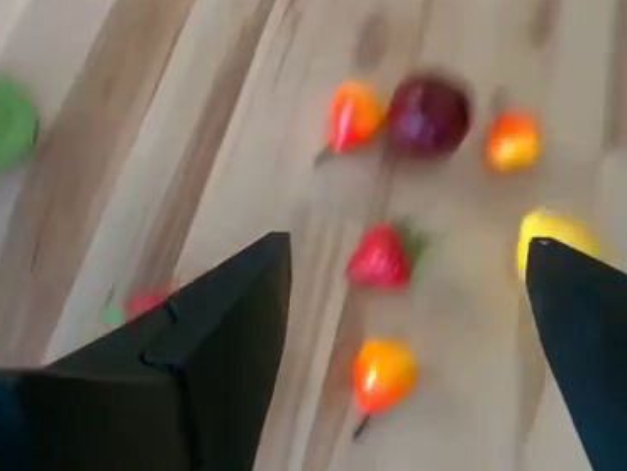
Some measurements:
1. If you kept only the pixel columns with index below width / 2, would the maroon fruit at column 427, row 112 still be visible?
no
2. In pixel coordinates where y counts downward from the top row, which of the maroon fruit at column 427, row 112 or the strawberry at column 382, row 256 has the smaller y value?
the maroon fruit
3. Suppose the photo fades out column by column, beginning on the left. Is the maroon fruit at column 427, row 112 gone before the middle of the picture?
no
